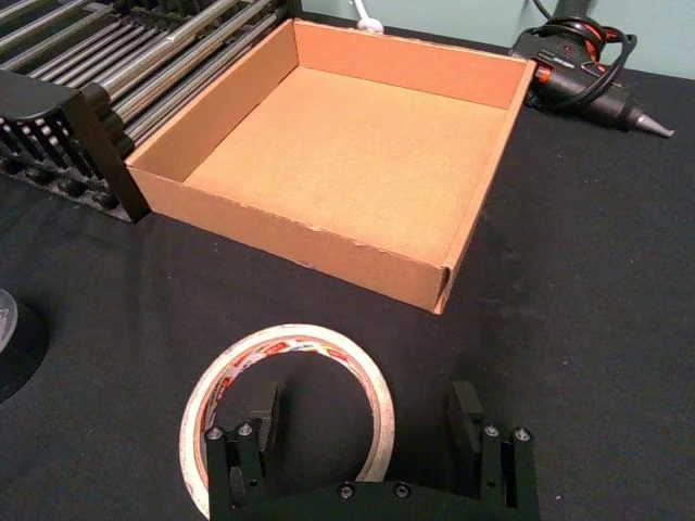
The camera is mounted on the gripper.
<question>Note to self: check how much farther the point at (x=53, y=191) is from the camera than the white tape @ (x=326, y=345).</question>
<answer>8.0 cm</answer>
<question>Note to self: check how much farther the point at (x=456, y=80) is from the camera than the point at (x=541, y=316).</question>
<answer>10.8 cm</answer>
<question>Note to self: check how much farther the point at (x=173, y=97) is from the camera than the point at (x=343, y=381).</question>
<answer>7.3 cm</answer>
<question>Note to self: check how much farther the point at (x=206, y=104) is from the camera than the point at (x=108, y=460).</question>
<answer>10.5 cm</answer>
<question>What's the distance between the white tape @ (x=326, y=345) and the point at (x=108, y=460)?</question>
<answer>10.9 cm</answer>
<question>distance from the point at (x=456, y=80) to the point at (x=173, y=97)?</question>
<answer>20.5 cm</answer>
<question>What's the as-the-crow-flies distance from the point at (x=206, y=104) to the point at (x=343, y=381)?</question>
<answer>21.1 cm</answer>
